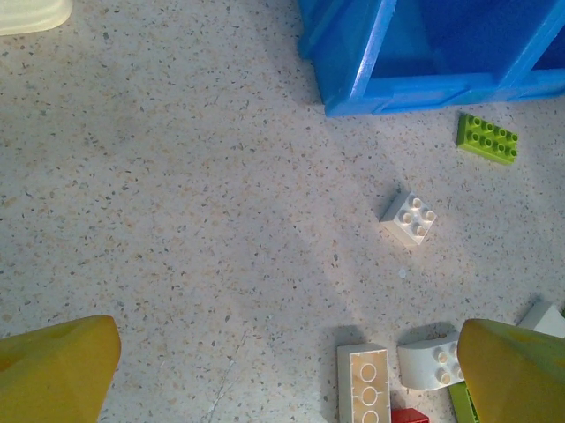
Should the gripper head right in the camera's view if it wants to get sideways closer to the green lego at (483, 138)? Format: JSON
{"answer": "yes"}

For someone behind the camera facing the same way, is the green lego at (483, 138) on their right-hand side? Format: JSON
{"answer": "yes"}

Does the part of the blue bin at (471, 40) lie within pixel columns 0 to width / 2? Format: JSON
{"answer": "no"}

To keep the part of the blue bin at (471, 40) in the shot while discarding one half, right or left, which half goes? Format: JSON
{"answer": "left"}

